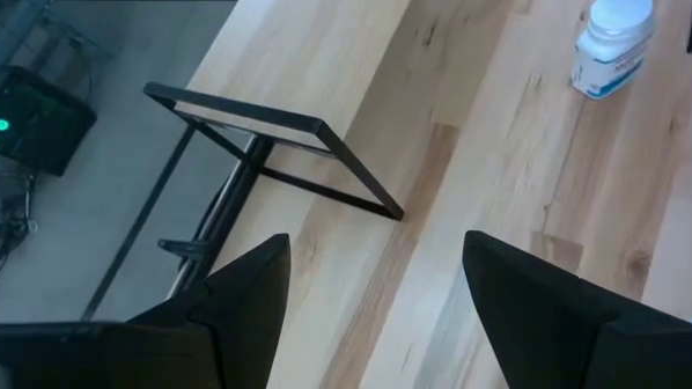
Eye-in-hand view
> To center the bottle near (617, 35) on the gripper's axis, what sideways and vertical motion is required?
right: 0.201 m, up: 0.066 m
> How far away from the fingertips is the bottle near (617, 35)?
approx. 0.299 m
